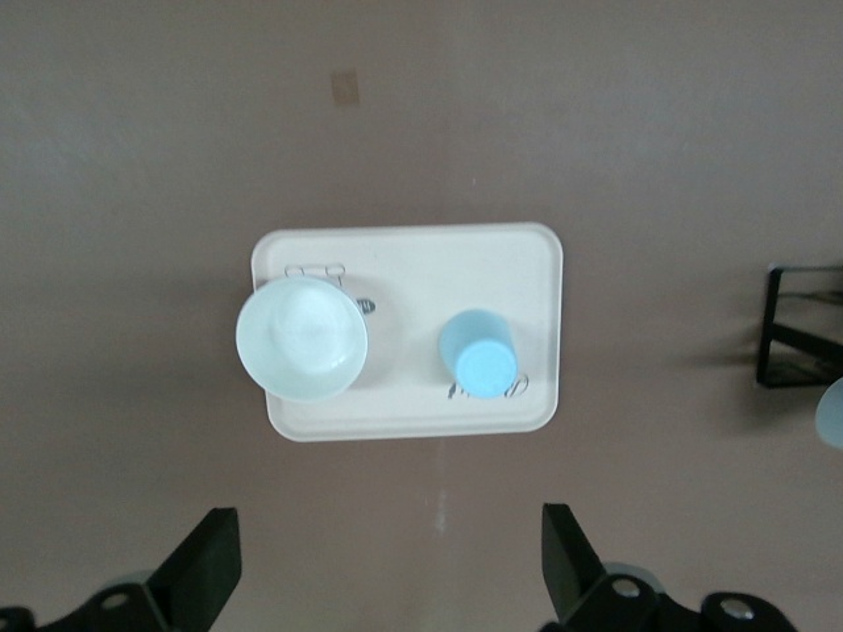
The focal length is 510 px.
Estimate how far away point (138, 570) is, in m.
0.586
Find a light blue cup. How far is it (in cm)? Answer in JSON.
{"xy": [476, 341], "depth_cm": 44.7}
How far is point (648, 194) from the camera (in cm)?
50.4
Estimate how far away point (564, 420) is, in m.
0.561
